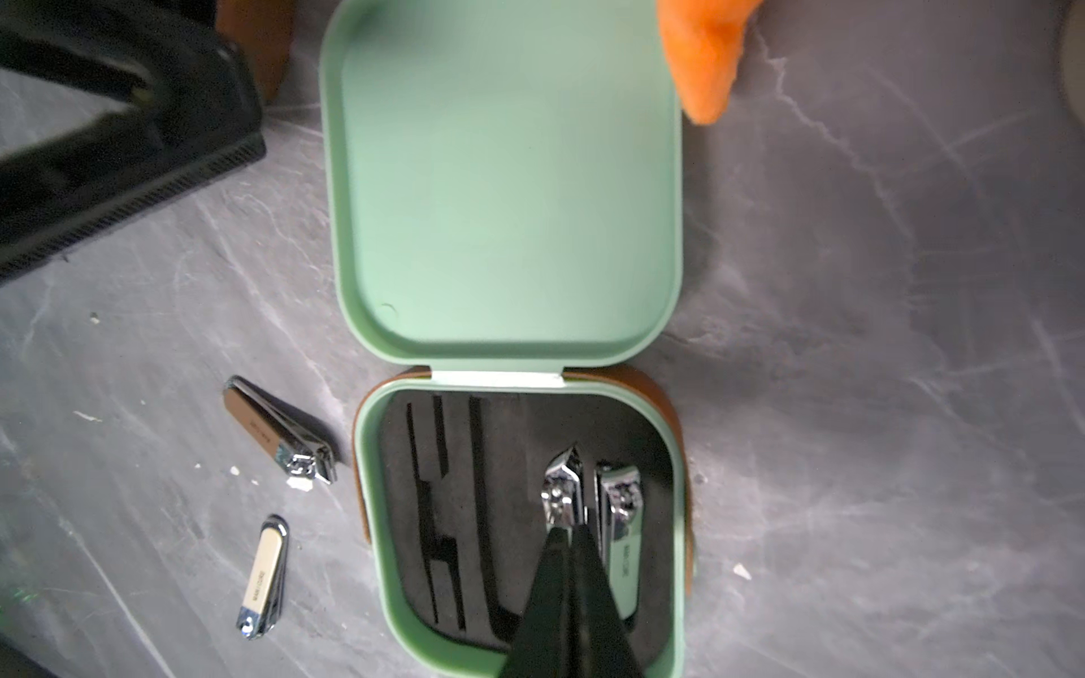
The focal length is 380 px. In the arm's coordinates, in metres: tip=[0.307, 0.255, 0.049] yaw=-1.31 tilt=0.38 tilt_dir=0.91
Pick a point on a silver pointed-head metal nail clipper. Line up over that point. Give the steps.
Silver pointed-head metal nail clipper: pixel (562, 492)
Spot straight below the gripper: (571, 492)
Gap right in the image: about -0.003 m
Gap up in the image: about 0.000 m
Image right, in the arm's axes = (cos(yaw), sin(yaw)) = (cos(-1.31), sin(-1.31)) = (0.258, -0.966)
Image up, in the arm's axes = (-sin(yaw), cos(yaw)) = (0.966, 0.258)
Move = gap right * image right + gap up * image up = -0.003 * (0.258, -0.966) + 0.000 * (0.966, 0.258) = (-0.001, 0.003) m
Target = tip + move = (0.307, 0.255) + (-0.001, 0.003) = (0.306, 0.258) m
Length of the move = sqrt((-0.001)^2 + 0.003^2) = 0.003 m
Lined up to begin with (within 0.02 m)? 0.003 < 0.02, so yes
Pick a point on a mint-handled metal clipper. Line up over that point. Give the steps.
Mint-handled metal clipper: pixel (623, 528)
Spot straight below the gripper: (571, 492)
Gap right in the image: about 0.016 m
Gap up in the image: about -0.009 m
Image right, in the arm's axes = (cos(yaw), sin(yaw)) = (cos(-1.31), sin(-1.31)) = (0.258, -0.966)
Image up, in the arm's axes = (-sin(yaw), cos(yaw)) = (0.966, 0.258)
Move = gap right * image right + gap up * image up = 0.016 * (0.258, -0.966) + (-0.009) * (0.966, 0.258) = (-0.005, -0.018) m
Target = tip + move = (0.307, 0.255) + (-0.005, -0.018) = (0.302, 0.237) m
Length of the move = sqrt((-0.005)^2 + (-0.018)^2) = 0.019 m
Lined up to begin with (within 0.02 m)? 0.019 < 0.02, so yes
